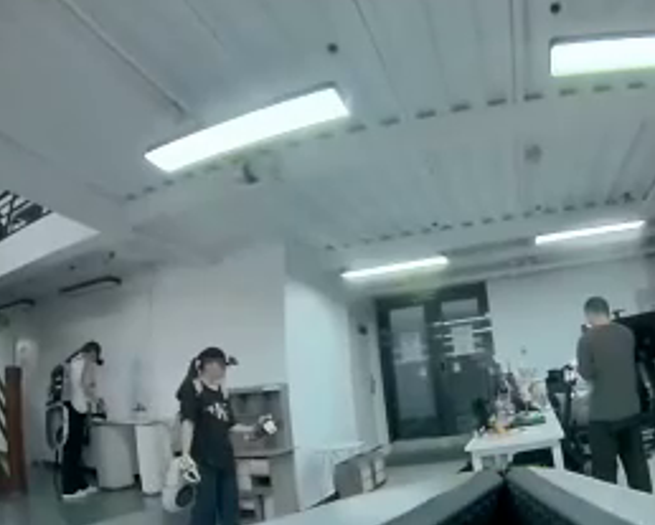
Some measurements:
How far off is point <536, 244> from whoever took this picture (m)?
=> 4.35 m
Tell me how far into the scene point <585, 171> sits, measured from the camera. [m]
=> 2.98 m
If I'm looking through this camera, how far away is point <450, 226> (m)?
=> 4.36 m
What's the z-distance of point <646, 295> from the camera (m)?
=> 3.91 m
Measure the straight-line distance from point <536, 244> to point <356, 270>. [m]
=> 2.29 m
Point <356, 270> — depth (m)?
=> 4.47 m
